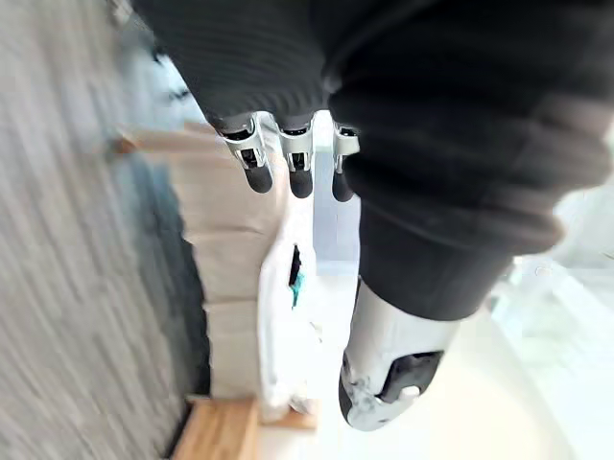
1. what is distance of the spot at pixel (406,324) to the camera
A) 3 cm
B) 2 cm
C) 4 cm
D) 7 cm
D
2. Compare the depth of the spot at pixel (132,347) and the spot at pixel (388,231). Which is farther?
A) the spot at pixel (132,347)
B) the spot at pixel (388,231)
A
3. I need to know which of the spot at pixel (419,369) and the spot at pixel (120,385) is farther from the camera.
A) the spot at pixel (419,369)
B) the spot at pixel (120,385)
B
4. Based on this photo, what's the distance between the spot at pixel (419,369) and the spot at pixel (406,324)?
A) 2 cm
B) 8 cm
C) 5 cm
D) 3 cm
C
5. Of the two, the spot at pixel (53,317) and the spot at pixel (382,341), which is closest to the camera?
A) the spot at pixel (382,341)
B) the spot at pixel (53,317)
A
6. I'd like to know the distance between the spot at pixel (382,341) and the spot at pixel (120,385).
A) 140 cm
B) 75 cm
C) 40 cm
A
